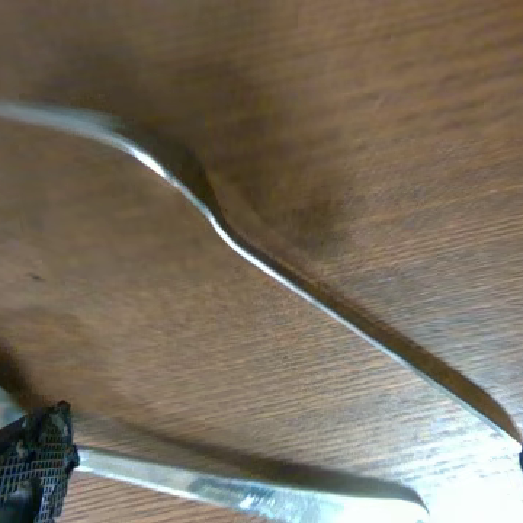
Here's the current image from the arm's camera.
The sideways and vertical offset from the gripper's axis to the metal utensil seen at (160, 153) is 0.041 m to the left and 0.041 m up.
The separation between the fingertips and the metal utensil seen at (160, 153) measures 0.094 m.
